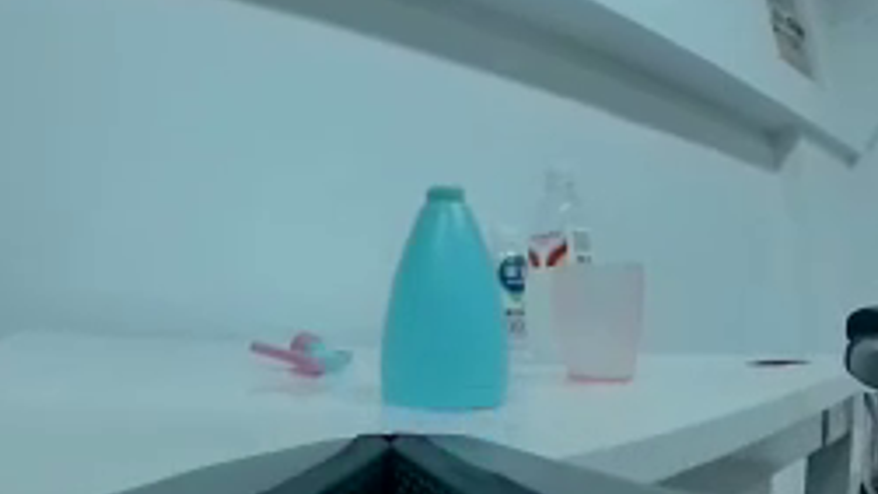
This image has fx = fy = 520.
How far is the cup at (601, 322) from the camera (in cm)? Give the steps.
Actual span: about 7.0 cm
Edges: (554, 322), (641, 322)
Apparent span = 641 - 554 = 87 px
Distance from the camera = focal length * actual span / apparent span = 520 * 7.0 / 87 = 41.8 cm
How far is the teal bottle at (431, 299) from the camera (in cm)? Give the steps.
Actual span: about 6.6 cm
Edges: (390, 299), (498, 299)
Apparent span = 498 - 390 = 108 px
Distance from the camera = focal length * actual span / apparent span = 520 * 6.6 / 108 = 31.8 cm
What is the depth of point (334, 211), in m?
0.853
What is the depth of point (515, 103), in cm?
109.3
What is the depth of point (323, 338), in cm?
80.0
